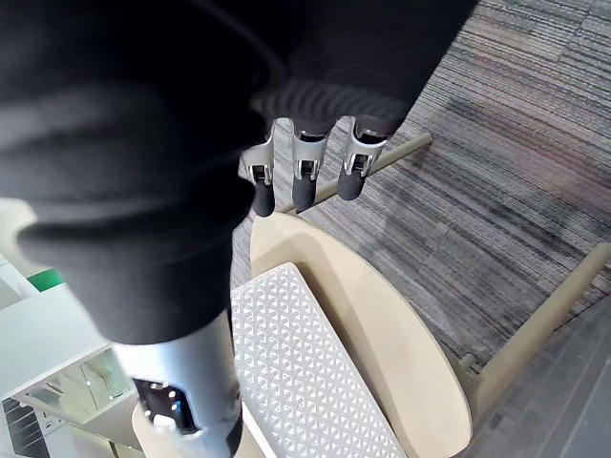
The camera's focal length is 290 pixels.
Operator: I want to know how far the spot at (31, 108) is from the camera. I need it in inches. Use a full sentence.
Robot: From the viewpoint of this photo, the spot at (31, 108) is 1.4 in away.
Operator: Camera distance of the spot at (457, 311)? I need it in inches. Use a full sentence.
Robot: Looking through the camera, the spot at (457, 311) is about 26.4 in away.
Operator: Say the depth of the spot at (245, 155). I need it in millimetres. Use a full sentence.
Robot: The spot at (245, 155) sits 141 mm from the camera.
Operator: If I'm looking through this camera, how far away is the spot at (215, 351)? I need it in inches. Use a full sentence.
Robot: The camera is separated from the spot at (215, 351) by 2.8 in.
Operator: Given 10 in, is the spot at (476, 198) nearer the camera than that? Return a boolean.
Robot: false
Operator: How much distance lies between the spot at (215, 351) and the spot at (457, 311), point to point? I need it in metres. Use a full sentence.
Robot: In the real scene, the spot at (215, 351) and the spot at (457, 311) are separated by 0.730 m, point to point.
